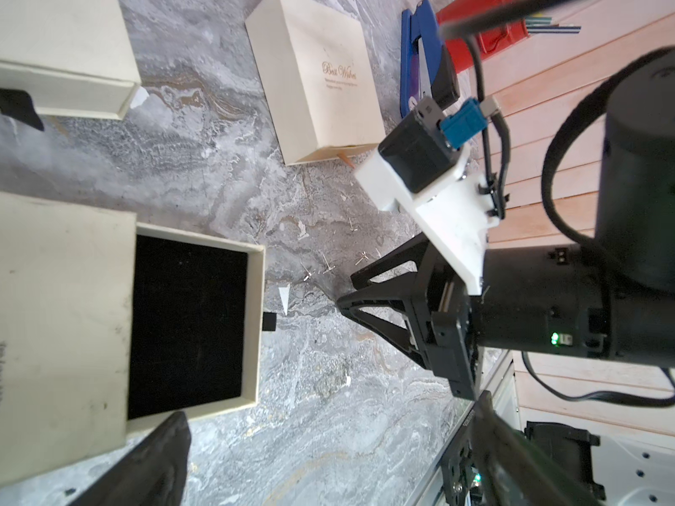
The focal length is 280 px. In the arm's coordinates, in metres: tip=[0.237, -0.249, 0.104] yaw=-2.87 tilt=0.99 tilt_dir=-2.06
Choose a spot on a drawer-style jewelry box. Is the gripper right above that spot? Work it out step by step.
Drawer-style jewelry box: at (19, 328)
Spot straight below the gripper: (232, 386)
Offset right in the picture ≈ -0.076 m
Offset up in the picture ≈ 0.029 m
Picture right, in the arm's axes = (cos(yaw), sin(yaw)) = (cos(-2.87), sin(-2.87)) = (-0.963, -0.268)
Picture up, in the arm's axes = (-sin(yaw), cos(yaw)) = (0.268, -0.963)
Move = offset right × picture right + offset up × picture up = -0.076 × (-0.963, -0.268) + 0.029 × (0.268, -0.963) = (0.081, -0.008) m
Goal = tip + move = (0.237, -0.249) + (0.081, -0.008) = (0.318, -0.257) m
Length of the move = √(0.081² + (-0.008)²) = 0.081 m
Lined up (within 0.02 m)? 0.081 ≥ 0.02, so no
